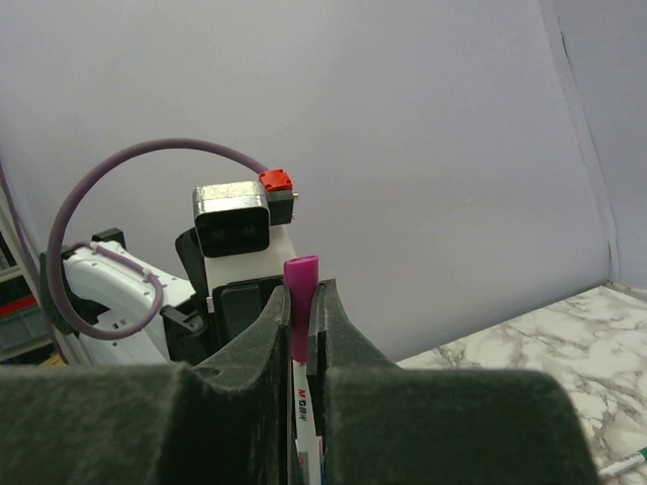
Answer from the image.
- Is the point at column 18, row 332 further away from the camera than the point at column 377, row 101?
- Yes
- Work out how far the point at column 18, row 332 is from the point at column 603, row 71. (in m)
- ~2.822 m
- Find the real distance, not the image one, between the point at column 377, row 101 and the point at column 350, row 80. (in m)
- ~0.061 m
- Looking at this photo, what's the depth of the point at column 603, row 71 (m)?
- ~0.679 m
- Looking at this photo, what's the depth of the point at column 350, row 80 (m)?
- ~0.705 m
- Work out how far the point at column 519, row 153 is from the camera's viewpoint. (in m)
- ~0.762 m
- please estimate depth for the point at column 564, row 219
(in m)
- ~0.794 m
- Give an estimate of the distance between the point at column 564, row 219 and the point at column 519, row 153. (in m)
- ~0.170 m
